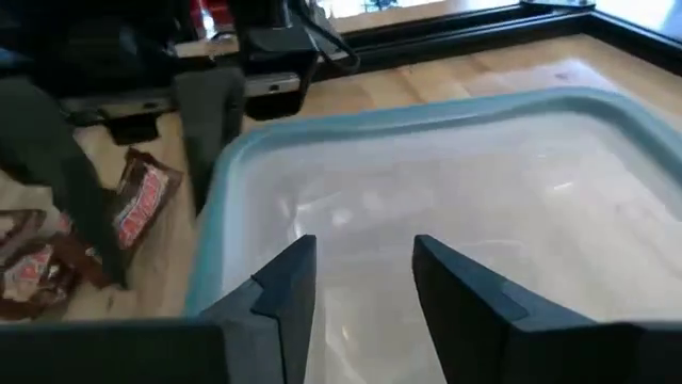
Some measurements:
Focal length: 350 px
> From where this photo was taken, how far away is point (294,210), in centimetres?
22 cm
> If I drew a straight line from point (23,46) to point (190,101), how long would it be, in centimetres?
6 cm
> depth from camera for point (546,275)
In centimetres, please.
17 cm
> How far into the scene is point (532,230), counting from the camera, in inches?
8 in
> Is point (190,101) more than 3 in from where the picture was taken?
yes
